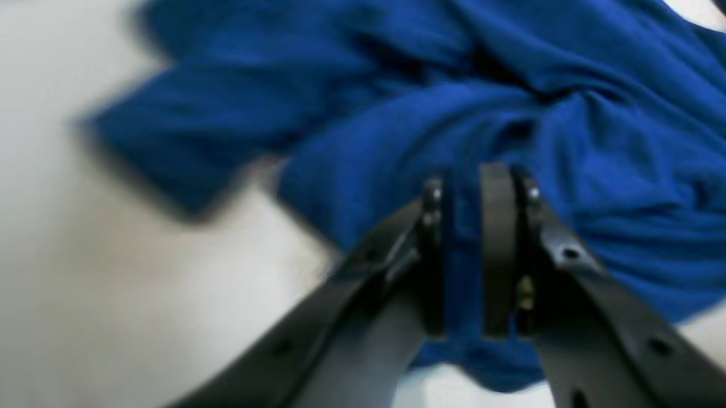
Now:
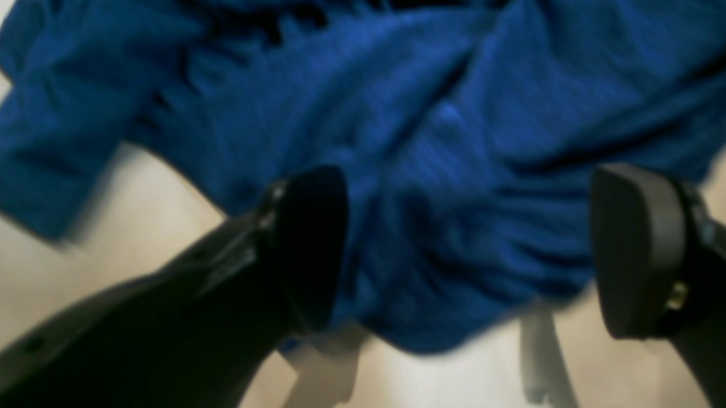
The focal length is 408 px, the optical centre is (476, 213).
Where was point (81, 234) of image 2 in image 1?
[216, 222]
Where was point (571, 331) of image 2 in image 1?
hidden
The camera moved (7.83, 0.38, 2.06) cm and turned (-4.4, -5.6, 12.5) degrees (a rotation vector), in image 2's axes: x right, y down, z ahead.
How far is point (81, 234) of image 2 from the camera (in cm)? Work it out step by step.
Match in image 1: (216, 222)
Lens distortion: small
With the camera's turn undone = (216, 222) rotated by (4.4, 5.6, -12.5) degrees = (274, 240)
Parallax in x = 274 - 81 = 193 px
Pixels from centre = 274 - 476 = -202 px
Depth = (focal length * move right - pixels from centre * move ahead) / parallax = (408 * 7.83 - (-202) * 2.06) / 193 = (3194.64 - (-416.12)) / 193 = 3610.76 / 193 = 18.7 cm
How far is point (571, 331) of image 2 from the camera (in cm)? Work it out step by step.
Match in image 1: hidden, so can't triangulate
Estimated depth: about 17.2 cm
